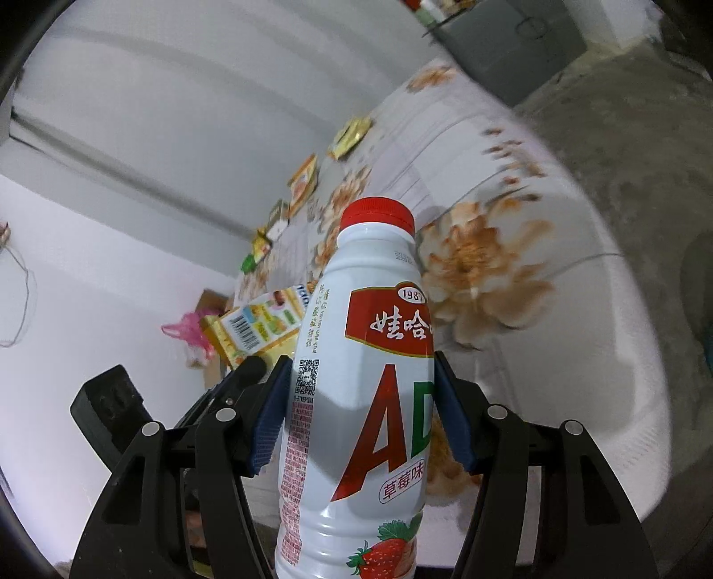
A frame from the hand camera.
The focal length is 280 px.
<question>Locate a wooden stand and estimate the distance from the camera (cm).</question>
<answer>not in view</answer>
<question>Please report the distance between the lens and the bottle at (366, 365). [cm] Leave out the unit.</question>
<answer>9.0</answer>
